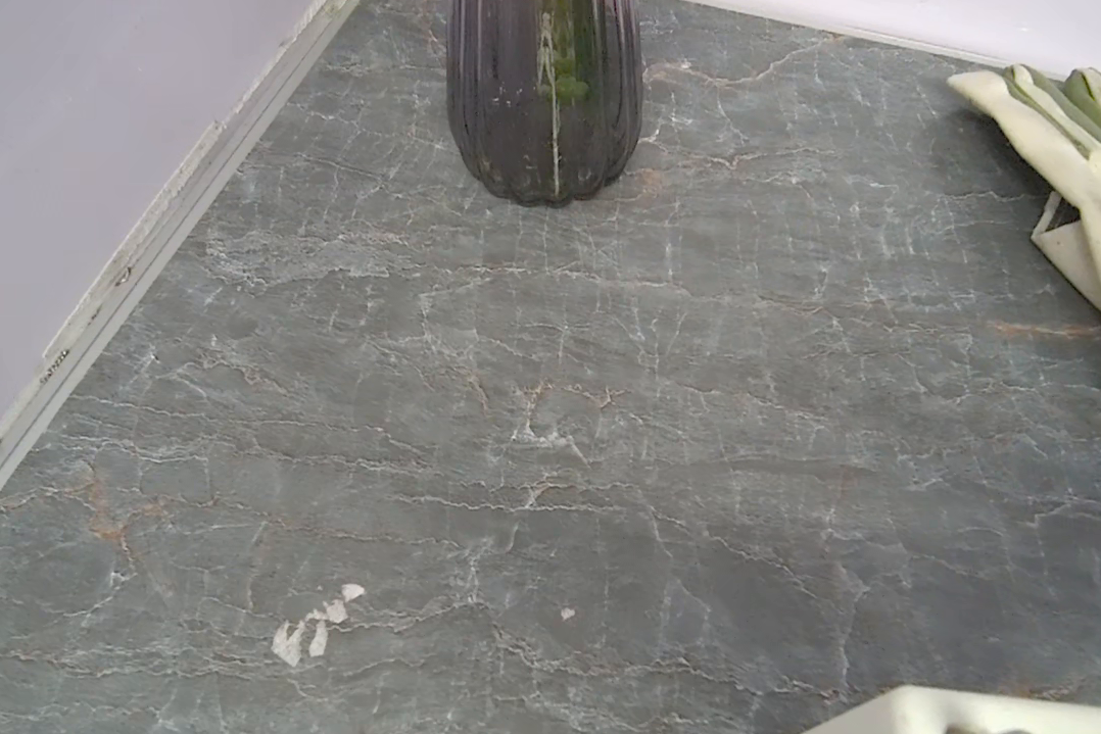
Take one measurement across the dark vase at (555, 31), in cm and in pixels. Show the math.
True size ≈ 8.8 cm
Edge pixels: (448, 31), (637, 31)
Size in pixels = 637 − 448 = 189 px
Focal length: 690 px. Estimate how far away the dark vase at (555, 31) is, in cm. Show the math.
Distance = focal length × true size ÷ size in pixels = 690 × 8.8 ÷ 189 = 32.1 cm
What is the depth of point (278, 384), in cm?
31.9
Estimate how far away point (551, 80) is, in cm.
32.8
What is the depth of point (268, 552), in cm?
28.4
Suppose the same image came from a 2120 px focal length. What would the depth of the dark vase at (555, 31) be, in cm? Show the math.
Distance = focal length × true size ÷ size in pixels = 2120 × 8.8 ÷ 189 = 98.7 cm
